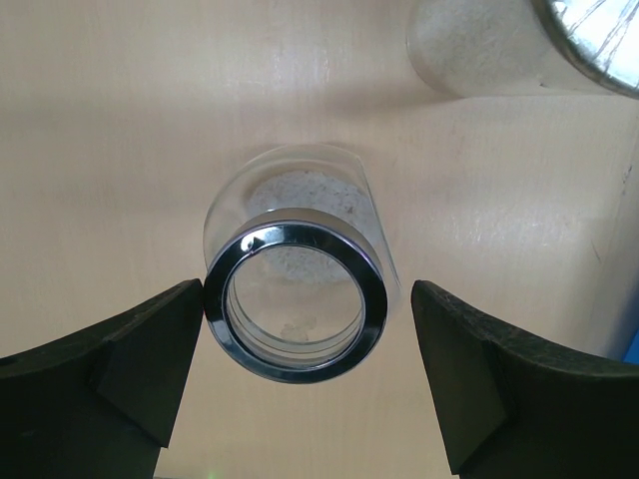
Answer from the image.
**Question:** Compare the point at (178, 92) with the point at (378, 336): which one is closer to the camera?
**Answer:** point at (378, 336)

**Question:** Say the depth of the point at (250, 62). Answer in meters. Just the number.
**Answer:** 0.215

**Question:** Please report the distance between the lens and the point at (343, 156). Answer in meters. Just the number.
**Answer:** 0.230

